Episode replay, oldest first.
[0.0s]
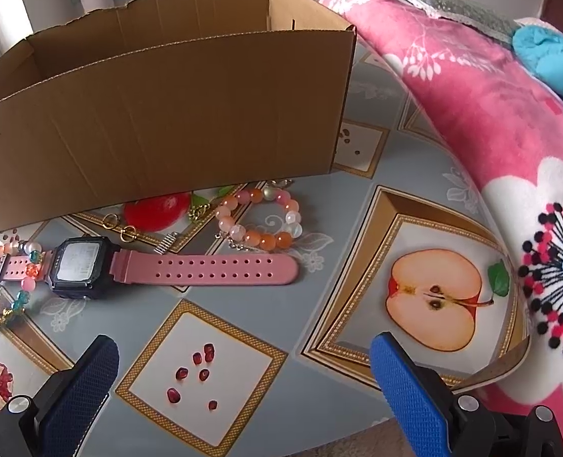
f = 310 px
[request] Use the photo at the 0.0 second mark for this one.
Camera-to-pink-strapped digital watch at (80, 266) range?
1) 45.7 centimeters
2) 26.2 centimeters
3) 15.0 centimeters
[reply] 3
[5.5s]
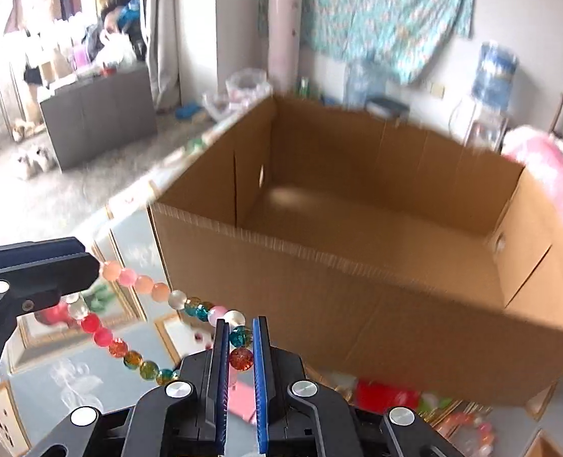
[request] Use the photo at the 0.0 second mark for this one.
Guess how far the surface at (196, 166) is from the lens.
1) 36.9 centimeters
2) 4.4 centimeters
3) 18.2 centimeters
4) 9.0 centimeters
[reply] 3
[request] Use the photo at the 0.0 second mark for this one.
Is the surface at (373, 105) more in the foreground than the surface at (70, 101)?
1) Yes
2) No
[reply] 2
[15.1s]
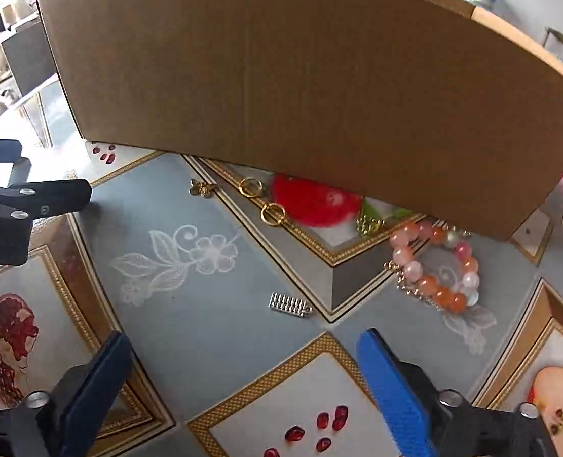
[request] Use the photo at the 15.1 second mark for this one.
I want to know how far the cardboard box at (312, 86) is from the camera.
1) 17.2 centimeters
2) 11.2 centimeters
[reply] 2
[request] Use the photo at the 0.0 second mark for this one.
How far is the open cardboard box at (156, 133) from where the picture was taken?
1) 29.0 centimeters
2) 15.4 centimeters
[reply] 2
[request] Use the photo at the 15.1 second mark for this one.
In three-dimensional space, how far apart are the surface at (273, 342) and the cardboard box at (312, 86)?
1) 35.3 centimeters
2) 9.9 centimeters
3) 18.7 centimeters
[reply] 2
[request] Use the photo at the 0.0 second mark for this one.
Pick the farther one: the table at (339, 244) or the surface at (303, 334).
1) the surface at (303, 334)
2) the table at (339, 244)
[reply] 2
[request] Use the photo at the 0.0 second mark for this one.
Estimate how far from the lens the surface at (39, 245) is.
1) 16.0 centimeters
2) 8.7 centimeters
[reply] 1
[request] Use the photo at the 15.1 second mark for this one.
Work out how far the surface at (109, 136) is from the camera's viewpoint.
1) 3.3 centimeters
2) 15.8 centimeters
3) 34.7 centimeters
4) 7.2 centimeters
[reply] 2
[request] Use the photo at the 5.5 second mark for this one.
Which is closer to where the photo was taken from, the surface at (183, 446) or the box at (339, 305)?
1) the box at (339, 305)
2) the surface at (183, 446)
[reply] 2
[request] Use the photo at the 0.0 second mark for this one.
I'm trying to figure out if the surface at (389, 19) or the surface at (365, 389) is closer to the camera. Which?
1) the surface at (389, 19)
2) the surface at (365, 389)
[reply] 2
